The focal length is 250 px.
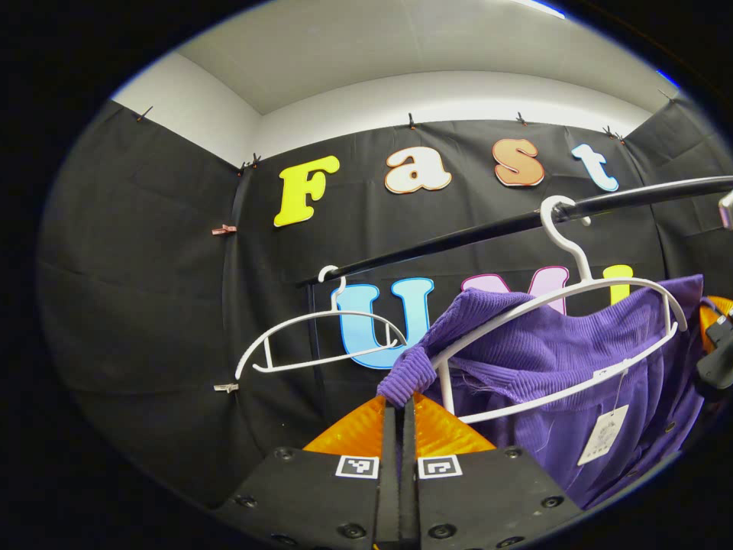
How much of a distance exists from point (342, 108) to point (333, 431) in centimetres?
182.8

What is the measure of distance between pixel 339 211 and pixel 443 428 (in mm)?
789

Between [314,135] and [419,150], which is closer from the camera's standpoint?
[419,150]

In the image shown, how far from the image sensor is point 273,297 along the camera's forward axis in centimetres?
83.3

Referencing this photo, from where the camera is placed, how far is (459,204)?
0.699 metres

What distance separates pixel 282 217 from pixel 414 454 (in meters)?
0.914

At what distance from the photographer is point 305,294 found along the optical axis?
802mm

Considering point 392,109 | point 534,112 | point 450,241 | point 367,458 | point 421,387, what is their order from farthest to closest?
point 392,109 → point 534,112 → point 450,241 → point 421,387 → point 367,458

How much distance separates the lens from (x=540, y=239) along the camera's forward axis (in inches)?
24.30

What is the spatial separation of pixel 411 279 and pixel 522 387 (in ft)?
1.872

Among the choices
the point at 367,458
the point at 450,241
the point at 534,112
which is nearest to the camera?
the point at 367,458

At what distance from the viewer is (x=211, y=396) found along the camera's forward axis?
2.183 feet

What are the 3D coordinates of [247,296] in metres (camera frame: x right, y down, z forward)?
(-0.464, 0.089, 0.863)

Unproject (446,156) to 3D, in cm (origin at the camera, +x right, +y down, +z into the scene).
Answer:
(26.4, -47.5, 72.9)

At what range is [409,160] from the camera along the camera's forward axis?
0.763 meters

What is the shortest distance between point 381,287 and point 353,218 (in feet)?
0.893

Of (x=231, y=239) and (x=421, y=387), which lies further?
(x=231, y=239)

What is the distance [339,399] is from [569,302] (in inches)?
33.21

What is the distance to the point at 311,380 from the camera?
0.772 meters

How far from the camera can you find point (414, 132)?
2.555 feet

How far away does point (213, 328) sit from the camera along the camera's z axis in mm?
782

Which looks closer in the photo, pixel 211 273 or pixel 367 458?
pixel 367 458

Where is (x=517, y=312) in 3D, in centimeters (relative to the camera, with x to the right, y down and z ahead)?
(10.2, 2.9, 14.2)
